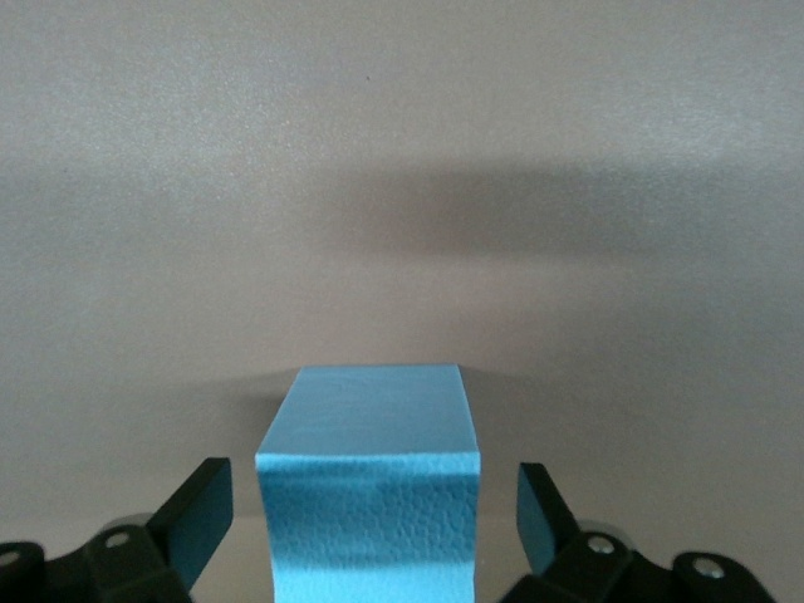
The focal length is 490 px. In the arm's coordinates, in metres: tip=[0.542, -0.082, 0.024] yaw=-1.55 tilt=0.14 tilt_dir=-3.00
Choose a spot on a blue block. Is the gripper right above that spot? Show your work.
Blue block: pixel (371, 503)
Where the gripper would land: (375, 491)
Error right in the picture ≈ 0.001 m
Error up in the picture ≈ 0.020 m (measured in the arm's xy plane; from this camera angle, the point appears below the landing spot)
Picture right, in the arm's axes = (cos(yaw), sin(yaw)) = (cos(-1.55), sin(-1.55)) = (0.021, -1.000)
Picture up, in the arm's axes = (-sin(yaw), cos(yaw)) = (1.000, 0.021)
Move = error right · picture right + error up · picture up = 0.001 · (0.021, -1.000) + 0.020 · (1.000, 0.021) = (0.020, -0.001) m
Goal = tip + move = (0.542, -0.082) + (0.020, -0.001) = (0.562, -0.083) m
Distance to move = √(0.020² + (-0.001)²) = 0.02002 m
Lined up (within 0.02 m)? 0.02002 ≥ 0.02, so no
